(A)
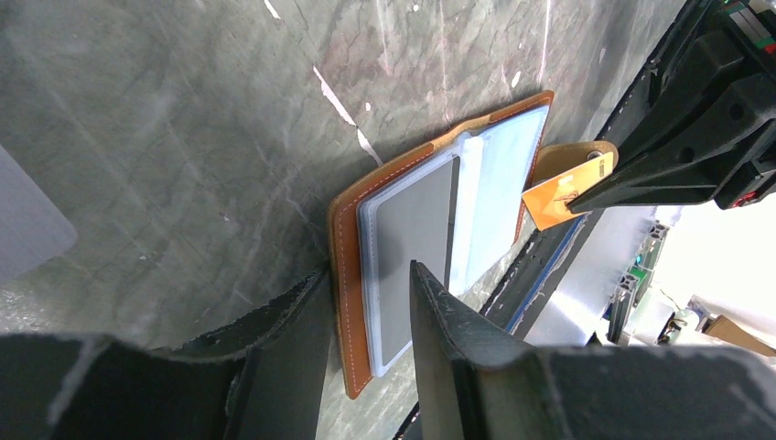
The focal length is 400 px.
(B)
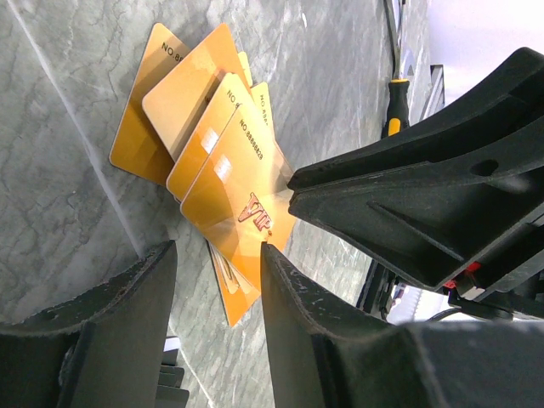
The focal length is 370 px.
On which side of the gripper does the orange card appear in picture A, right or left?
right

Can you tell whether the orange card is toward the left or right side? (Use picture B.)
left

